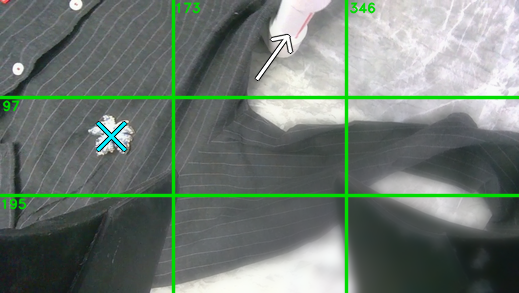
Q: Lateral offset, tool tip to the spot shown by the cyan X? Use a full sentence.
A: The left/right gap between the gripper fingers and the spot shown by the cyan X measures 15 centimeters left.
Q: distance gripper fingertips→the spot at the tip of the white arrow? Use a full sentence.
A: The separation between the fingertips and the spot at the tip of the white arrow measures 14 centimeters.
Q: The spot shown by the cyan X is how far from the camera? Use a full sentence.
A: The spot shown by the cyan X has a depth from the camera of 26 centimeters.
